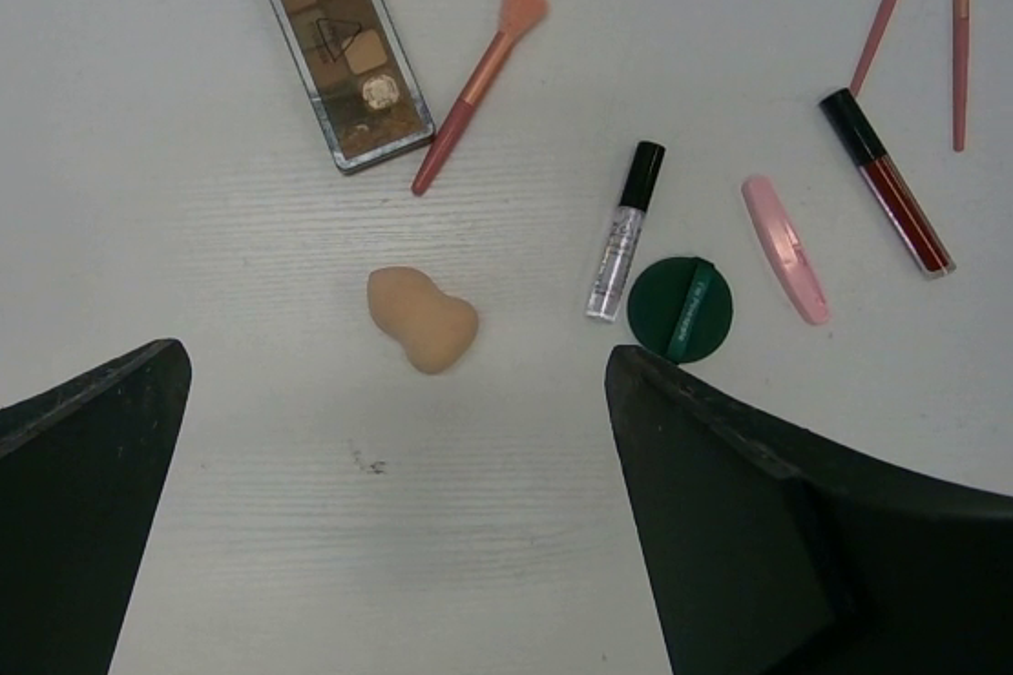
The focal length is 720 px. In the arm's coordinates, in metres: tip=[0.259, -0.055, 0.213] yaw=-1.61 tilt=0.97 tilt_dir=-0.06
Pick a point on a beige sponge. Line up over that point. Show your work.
Beige sponge: at (428, 321)
Where the gripper would land: (402, 345)
Error right in the picture: about 0.011 m
Error up in the picture: about 0.010 m
Picture right, in the arm's axes = (cos(yaw), sin(yaw)) = (cos(-1.61), sin(-1.61)) = (-0.039, -0.999)
Picture up, in the arm's axes = (-sin(yaw), cos(yaw)) = (0.999, -0.039)
Move = error right * picture right + error up * picture up = 0.011 * (-0.039, -0.999) + 0.010 * (0.999, -0.039) = (0.010, -0.011) m
New position = tip + move = (0.259, -0.055) + (0.010, -0.011) = (0.269, -0.066) m
Distance to move = sqrt(0.010^2 + (-0.011)^2) = 0.015 m
Lined up before the move (within 0.02 m)? 0.015 < 0.02, so yes
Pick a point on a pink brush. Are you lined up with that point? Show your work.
Pink brush: at (522, 8)
Where the gripper would land: (402, 345)
Error right in the picture: about 0.058 m
Error up in the picture: about 0.164 m
Picture right, in the arm's axes = (cos(yaw), sin(yaw)) = (cos(-1.61), sin(-1.61)) = (-0.039, -0.999)
Picture up, in the arm's axes = (-sin(yaw), cos(yaw)) = (0.999, -0.039)
Move = error right * picture right + error up * picture up = 0.058 * (-0.039, -0.999) + 0.164 * (0.999, -0.039) = (0.162, -0.064) m
New position = tip + move = (0.259, -0.055) + (0.162, -0.064) = (0.421, -0.119) m
Distance to move = sqrt(0.162^2 + (-0.064)^2) = 0.174 m
Lined up (within 0.02 m)? 0.174 >= 0.02, so no
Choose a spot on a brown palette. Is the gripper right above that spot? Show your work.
Brown palette: at (367, 103)
Where the gripper would land: (402, 345)
Error right in the picture: about -0.018 m
Error up in the picture: about 0.116 m
Picture right, in the arm's axes = (cos(yaw), sin(yaw)) = (cos(-1.61), sin(-1.61)) = (-0.039, -0.999)
Picture up, in the arm's axes = (-sin(yaw), cos(yaw)) = (0.999, -0.039)
Move = error right * picture right + error up * picture up = -0.018 * (-0.039, -0.999) + 0.116 * (0.999, -0.039) = (0.117, 0.013) m
New position = tip + move = (0.259, -0.055) + (0.117, 0.013) = (0.376, -0.042) m
Distance to move = sqrt(0.117^2 + 0.013^2) = 0.118 m
Lined up (within 0.02 m)? 0.118 >= 0.02, so no
